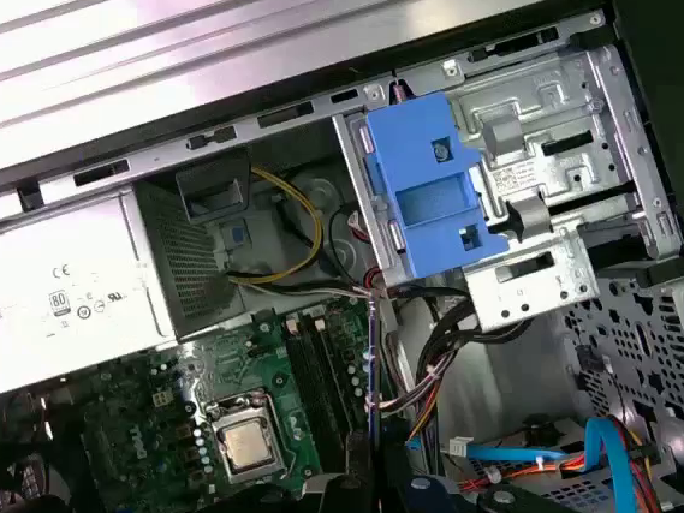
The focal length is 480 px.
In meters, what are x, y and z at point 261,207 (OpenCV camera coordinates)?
(-0.063, -0.039, 0.375)

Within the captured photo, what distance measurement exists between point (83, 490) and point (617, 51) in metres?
0.430

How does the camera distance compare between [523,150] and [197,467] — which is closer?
[523,150]

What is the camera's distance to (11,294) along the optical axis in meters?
0.240

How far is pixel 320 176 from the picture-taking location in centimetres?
37.6

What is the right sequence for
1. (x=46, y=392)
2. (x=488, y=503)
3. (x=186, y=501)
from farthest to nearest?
1. (x=186, y=501)
2. (x=46, y=392)
3. (x=488, y=503)

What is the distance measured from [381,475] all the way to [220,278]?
0.253 m

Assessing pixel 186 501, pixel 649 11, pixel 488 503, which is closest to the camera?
pixel 488 503

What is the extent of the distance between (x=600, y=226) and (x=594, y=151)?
0.038 m

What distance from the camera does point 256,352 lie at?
1.214ft

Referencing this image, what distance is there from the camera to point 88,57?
225mm

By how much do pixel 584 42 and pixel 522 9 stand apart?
0.034 metres

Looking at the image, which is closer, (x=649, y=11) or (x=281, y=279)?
(x=649, y=11)

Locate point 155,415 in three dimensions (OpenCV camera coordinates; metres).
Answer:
(-0.145, 0.124, 0.369)

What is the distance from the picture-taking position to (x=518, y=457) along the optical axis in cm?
31.7

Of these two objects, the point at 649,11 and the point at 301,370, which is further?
the point at 301,370

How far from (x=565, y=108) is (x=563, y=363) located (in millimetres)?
221

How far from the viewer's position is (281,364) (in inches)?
14.49

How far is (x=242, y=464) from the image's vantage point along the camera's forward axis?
36.3 cm

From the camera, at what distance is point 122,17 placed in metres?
0.225

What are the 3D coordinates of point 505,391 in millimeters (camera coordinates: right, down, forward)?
(129, 106, 371)

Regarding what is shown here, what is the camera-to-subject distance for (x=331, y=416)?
1.186 feet

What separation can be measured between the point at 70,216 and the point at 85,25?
92 millimetres
